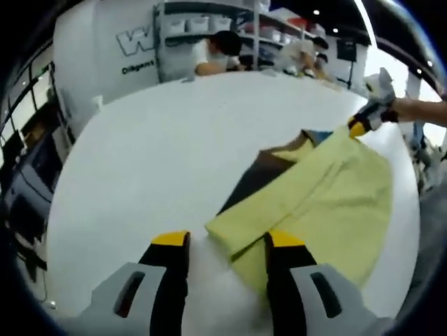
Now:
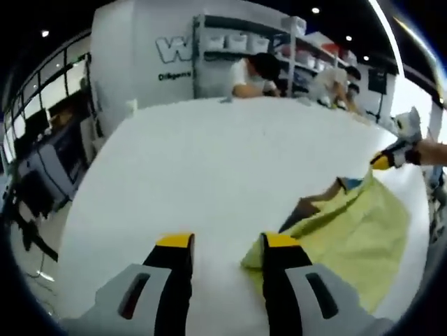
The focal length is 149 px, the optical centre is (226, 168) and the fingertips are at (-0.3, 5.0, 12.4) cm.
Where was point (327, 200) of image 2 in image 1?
[291, 150]
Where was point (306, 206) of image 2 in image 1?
[266, 157]
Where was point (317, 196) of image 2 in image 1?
[279, 147]
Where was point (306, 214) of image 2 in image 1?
[268, 167]
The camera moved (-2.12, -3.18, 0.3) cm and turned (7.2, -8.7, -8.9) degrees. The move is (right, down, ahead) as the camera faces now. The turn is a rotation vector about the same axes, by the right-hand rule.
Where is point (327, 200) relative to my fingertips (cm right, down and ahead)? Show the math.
In image 1: (291, 150)
Lens distortion: too large to triangulate
Depth ~ 19.7 cm
Right of the camera ~ 16.3 cm
Down from the camera ~ 5.2 cm
From the fingertips = (right, down, depth) - fingertips = (16.3, 5.2, 19.7) - (-0.3, 5.0, 12.4) = (16.6, 0.2, 7.3) cm
Between the fingers? no
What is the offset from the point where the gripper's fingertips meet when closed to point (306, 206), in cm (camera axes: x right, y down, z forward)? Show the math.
In image 1: (266, 157)
Lens distortion: too large to triangulate
Depth ~ 18.9 cm
Right of the camera ~ 11.5 cm
Down from the camera ~ 5.5 cm
From the fingertips = (right, down, depth) - fingertips = (11.5, 5.5, 18.9) - (-0.3, 5.0, 12.4) = (11.8, 0.5, 6.5) cm
Between the fingers? no
